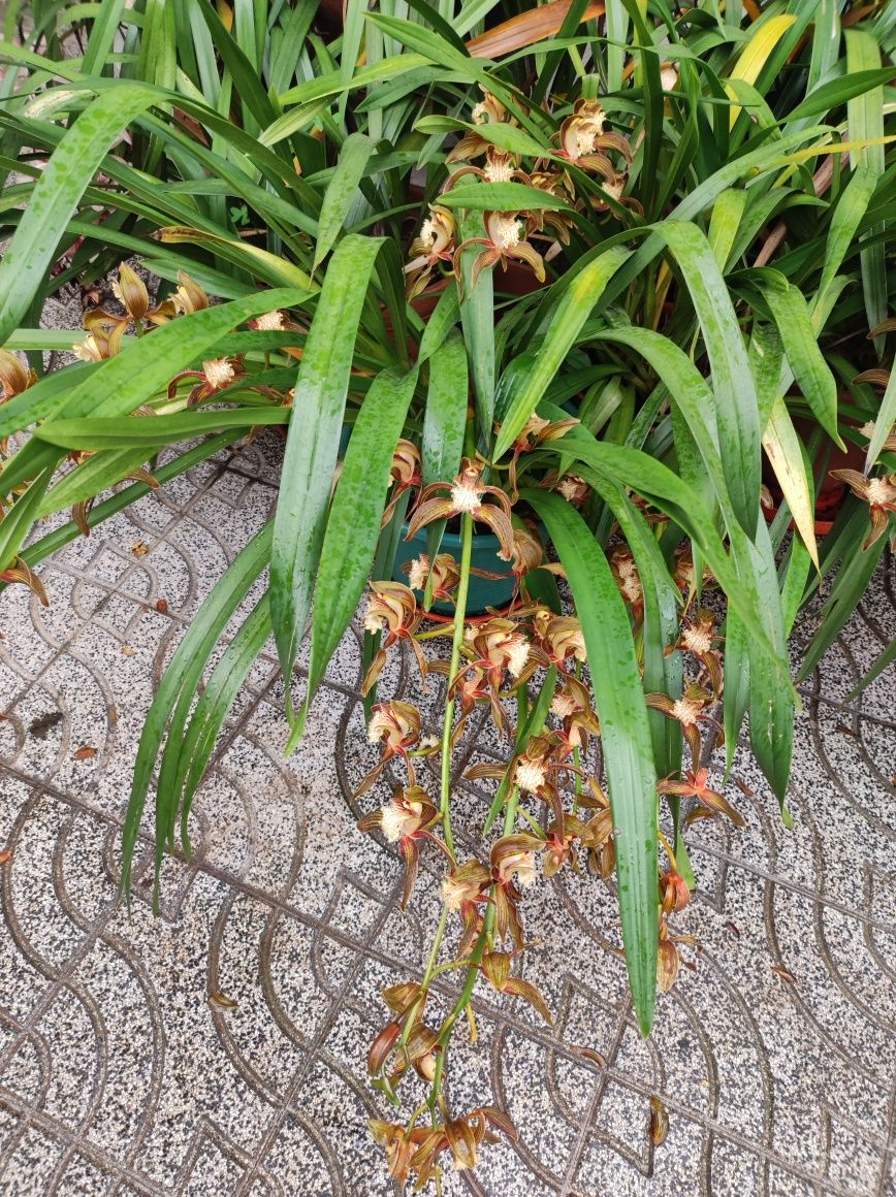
Query: How far back from the lens is the long green leaf at (617, 739)?
A) 2.8 feet B) 1.5 feet
Result: A
Query: What distance is the drooping flower stem at (452, 676) from the camera at?
A) 5.8 feet B) 3.0 feet
Result: B
Query: Along the viewing direction, how far away is the green plastic pot at (479, 561)?
A) 1.2 feet B) 4.3 feet C) 2.3 feet D) 8.1 feet
Result: B
Query: How far into the scene is point (173, 984), counting from the camera?
A) 2.4 feet B) 4.0 feet
Result: B
